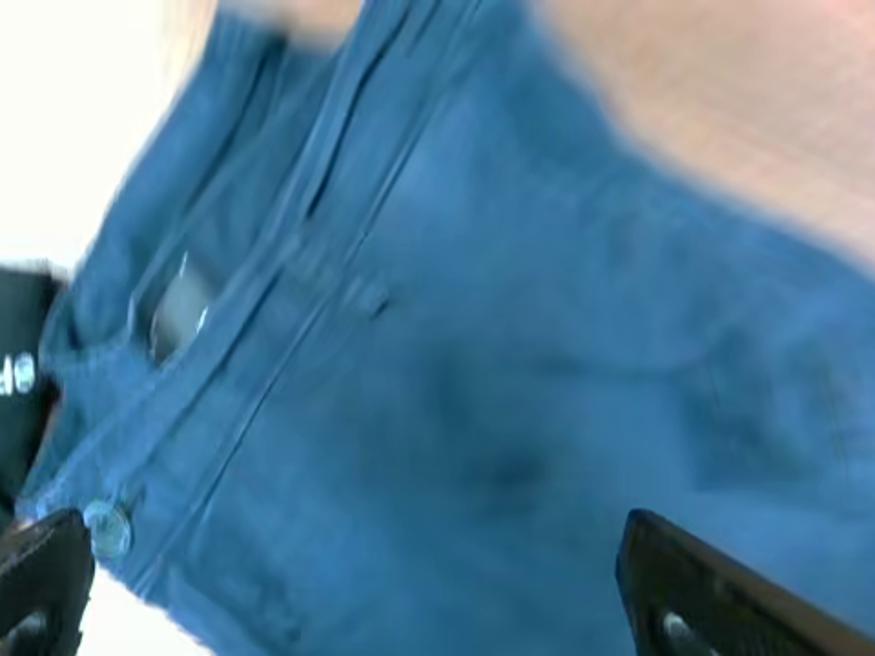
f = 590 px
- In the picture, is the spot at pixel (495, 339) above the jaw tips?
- Yes.
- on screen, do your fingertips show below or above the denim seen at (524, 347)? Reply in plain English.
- In the frame, the fingertips are below the denim seen at (524, 347).
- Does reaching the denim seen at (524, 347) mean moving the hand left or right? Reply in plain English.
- Horizontally, the denim seen at (524, 347) is offset from the gripper to the right.
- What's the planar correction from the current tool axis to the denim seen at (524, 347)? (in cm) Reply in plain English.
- To center the denim seen at (524, 347) on the tool axis, the gripper moves 6.5 cm right and 3.6 cm down.
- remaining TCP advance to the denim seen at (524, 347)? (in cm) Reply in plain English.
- Only counting the approach direction, the denim seen at (524, 347) is forward of the fingertip plane by 13.4 cm.
